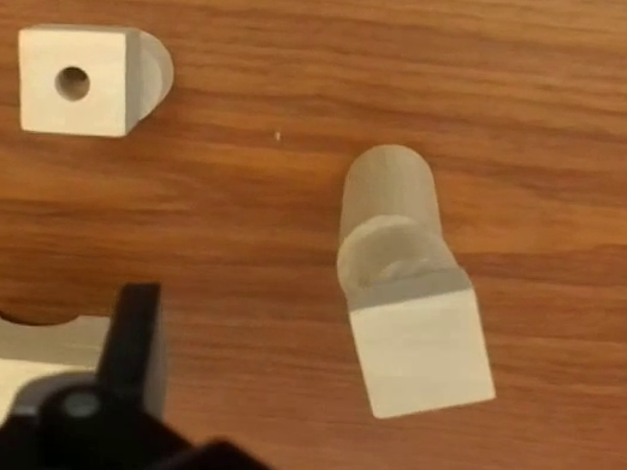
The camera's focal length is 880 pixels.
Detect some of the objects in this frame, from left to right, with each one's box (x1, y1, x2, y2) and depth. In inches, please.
wooden block with hole: [18, 25, 173, 137], 10.3 in
wooden peg block: [337, 145, 495, 418], 8.3 in
small wooden block: [348, 268, 496, 418], 8.3 in

